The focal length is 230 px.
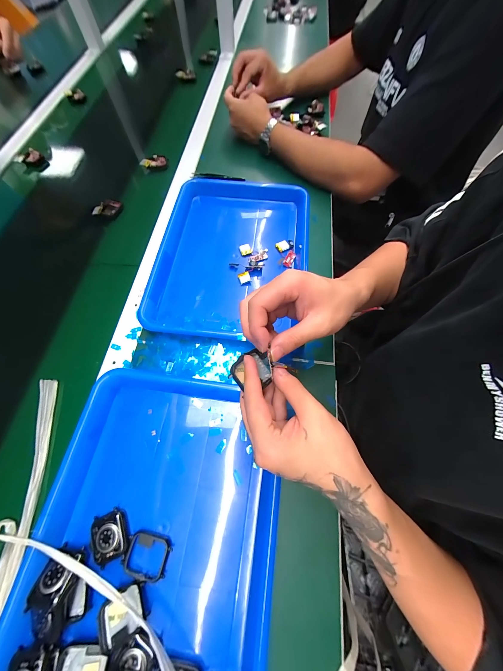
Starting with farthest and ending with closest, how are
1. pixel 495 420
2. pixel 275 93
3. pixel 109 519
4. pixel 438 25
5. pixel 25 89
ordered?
pixel 25 89 → pixel 275 93 → pixel 438 25 → pixel 109 519 → pixel 495 420

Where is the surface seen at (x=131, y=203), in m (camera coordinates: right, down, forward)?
(-0.250, -0.276, 0.482)

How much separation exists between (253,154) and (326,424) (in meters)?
0.59

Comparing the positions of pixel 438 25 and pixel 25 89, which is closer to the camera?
pixel 438 25

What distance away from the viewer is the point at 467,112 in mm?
348

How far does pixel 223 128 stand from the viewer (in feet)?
1.72

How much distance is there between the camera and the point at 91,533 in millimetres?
252

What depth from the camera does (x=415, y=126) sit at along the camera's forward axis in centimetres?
37.2

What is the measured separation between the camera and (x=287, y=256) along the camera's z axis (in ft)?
1.32

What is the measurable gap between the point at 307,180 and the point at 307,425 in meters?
0.50

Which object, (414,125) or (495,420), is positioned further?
(414,125)

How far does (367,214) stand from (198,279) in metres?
0.47

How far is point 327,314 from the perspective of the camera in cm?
21.6

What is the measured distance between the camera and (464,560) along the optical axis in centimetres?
21.9

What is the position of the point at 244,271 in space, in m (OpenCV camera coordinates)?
(-0.012, -0.111, 0.398)

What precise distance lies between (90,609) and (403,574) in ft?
0.98

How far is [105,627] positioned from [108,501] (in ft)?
0.34

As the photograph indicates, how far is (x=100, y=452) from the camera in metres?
0.28

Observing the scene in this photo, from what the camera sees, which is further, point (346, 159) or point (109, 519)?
point (346, 159)

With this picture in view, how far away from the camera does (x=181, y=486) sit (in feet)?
0.90

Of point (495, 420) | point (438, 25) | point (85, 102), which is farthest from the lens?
point (85, 102)

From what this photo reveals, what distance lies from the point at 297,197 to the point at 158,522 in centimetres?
55.4

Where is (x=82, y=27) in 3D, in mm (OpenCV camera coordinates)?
(-528, -963, 722)
